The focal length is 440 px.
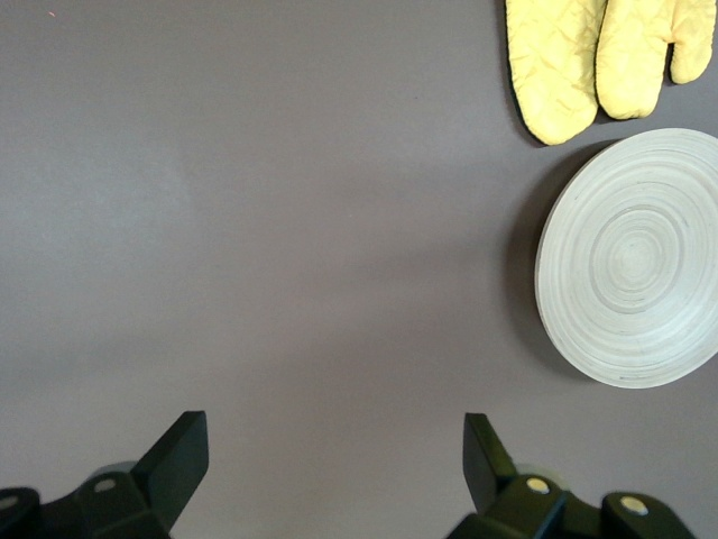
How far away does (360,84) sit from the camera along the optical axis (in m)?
0.44

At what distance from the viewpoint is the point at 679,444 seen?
60.6 cm

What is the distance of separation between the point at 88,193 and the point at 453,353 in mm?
421

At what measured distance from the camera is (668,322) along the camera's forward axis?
0.54 meters

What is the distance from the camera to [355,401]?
505 millimetres

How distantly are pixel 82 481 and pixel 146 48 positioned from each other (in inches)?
17.65

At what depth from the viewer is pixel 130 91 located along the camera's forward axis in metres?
0.40

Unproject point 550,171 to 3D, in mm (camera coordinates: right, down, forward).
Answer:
(214, -118, 494)

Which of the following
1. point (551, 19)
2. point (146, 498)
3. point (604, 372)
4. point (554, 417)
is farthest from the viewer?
point (554, 417)

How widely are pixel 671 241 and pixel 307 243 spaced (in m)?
0.44

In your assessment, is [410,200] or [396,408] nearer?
[410,200]

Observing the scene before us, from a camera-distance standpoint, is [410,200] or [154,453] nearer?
[154,453]

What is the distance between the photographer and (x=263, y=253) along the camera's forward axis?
0.45 m

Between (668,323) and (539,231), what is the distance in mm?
211

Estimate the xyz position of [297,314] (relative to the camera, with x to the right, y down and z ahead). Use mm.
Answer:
(-70, 44, 473)

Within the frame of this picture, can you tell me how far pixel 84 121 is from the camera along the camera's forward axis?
401mm

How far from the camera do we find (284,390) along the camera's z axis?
486 millimetres
